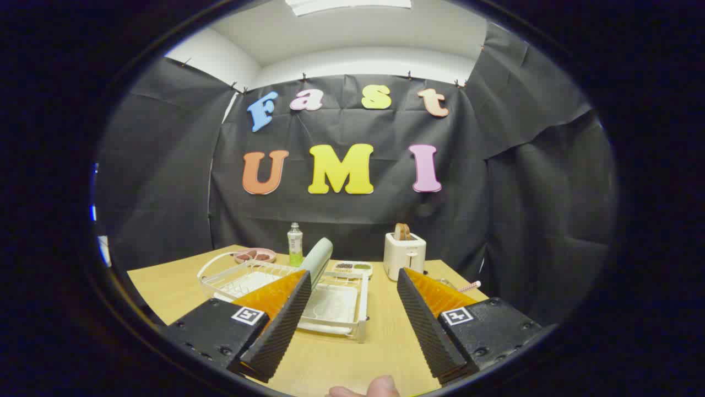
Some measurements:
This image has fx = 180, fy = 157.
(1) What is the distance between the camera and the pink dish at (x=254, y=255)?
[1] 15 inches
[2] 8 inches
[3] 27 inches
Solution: 3
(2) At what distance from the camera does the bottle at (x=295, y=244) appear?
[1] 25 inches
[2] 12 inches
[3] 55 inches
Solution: 1
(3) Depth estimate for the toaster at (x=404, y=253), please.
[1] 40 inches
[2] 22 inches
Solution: 2
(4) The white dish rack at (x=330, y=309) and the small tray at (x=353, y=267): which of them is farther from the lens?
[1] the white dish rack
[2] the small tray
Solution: 2
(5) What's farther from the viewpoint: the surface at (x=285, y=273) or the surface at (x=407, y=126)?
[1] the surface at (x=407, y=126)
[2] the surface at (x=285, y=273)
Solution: 1
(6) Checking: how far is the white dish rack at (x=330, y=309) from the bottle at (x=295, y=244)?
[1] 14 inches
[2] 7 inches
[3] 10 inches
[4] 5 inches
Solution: 1
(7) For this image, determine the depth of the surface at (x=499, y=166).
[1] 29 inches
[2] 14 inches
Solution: 1
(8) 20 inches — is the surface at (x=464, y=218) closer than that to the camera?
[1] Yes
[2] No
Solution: 2
